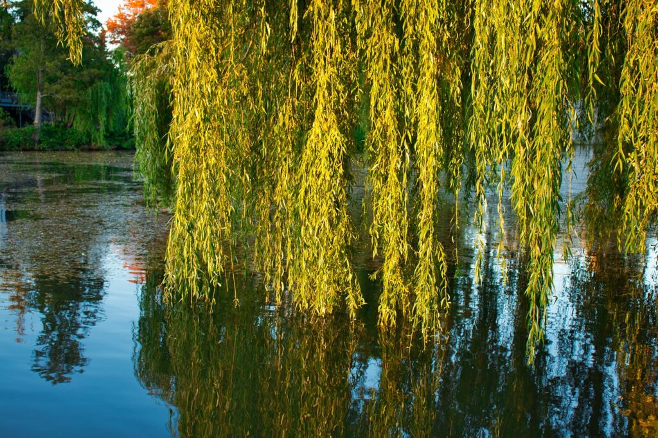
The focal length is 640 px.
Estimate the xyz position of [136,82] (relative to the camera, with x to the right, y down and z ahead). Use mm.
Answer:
(-2854, -2025, 9484)

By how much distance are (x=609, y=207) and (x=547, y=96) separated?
11.0 ft

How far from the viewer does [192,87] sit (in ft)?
17.6

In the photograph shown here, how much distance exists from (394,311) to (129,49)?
132 feet

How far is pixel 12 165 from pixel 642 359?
24401mm

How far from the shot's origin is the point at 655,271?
342 inches

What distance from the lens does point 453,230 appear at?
5738 mm

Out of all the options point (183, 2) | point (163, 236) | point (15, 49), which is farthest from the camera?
point (15, 49)

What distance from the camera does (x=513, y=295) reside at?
746 cm

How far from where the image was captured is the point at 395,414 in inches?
175

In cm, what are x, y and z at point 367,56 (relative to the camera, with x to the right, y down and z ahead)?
(32, -135, 533)

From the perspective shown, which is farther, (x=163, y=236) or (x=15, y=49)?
(x=15, y=49)

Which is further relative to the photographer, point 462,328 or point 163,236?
point 163,236

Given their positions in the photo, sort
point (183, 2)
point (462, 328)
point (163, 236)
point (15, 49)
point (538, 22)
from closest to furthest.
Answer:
point (538, 22) → point (183, 2) → point (462, 328) → point (163, 236) → point (15, 49)

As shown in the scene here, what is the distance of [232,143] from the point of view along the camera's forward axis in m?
5.78

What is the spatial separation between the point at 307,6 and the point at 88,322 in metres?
3.65

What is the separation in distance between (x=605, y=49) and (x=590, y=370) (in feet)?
8.66

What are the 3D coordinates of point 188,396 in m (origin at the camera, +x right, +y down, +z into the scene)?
(-1.03, 1.30, 4.69)

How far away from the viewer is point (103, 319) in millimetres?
6348

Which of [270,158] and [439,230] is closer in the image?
[270,158]

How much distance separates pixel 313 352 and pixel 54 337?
2.36 meters

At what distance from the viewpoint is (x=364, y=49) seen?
575 centimetres

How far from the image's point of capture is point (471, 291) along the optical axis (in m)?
7.55
